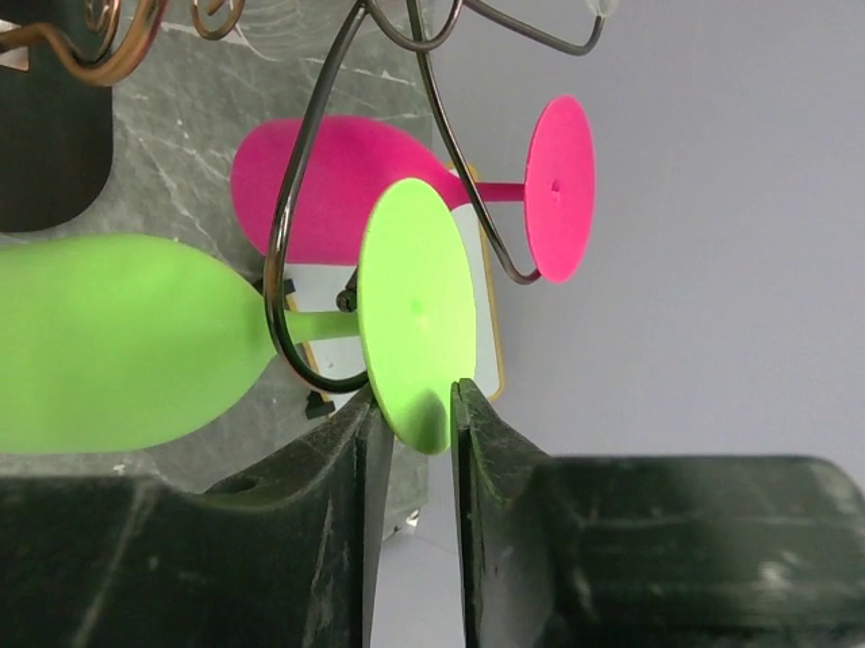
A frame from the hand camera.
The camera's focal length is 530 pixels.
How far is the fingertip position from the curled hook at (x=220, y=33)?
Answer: 6.2 inches
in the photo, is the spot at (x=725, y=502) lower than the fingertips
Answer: yes
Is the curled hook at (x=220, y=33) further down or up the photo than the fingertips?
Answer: up
